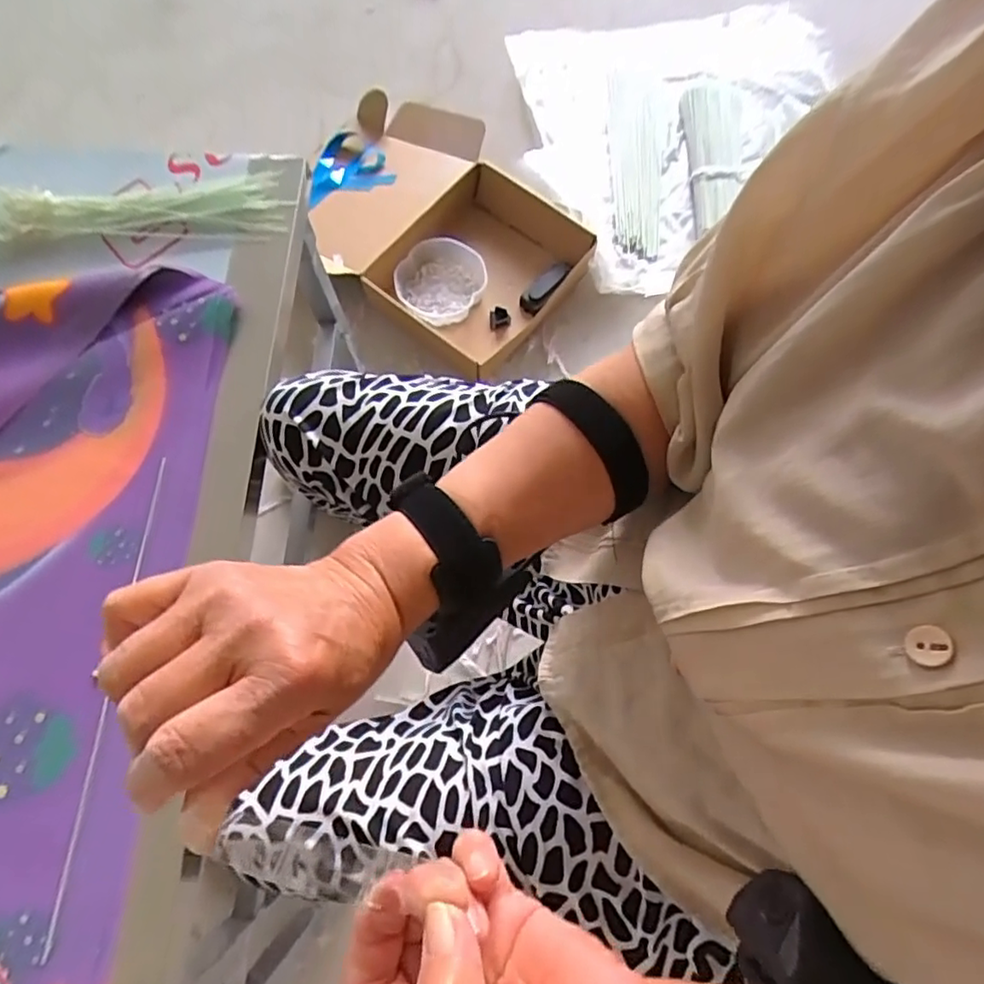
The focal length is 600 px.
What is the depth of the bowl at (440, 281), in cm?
109.2
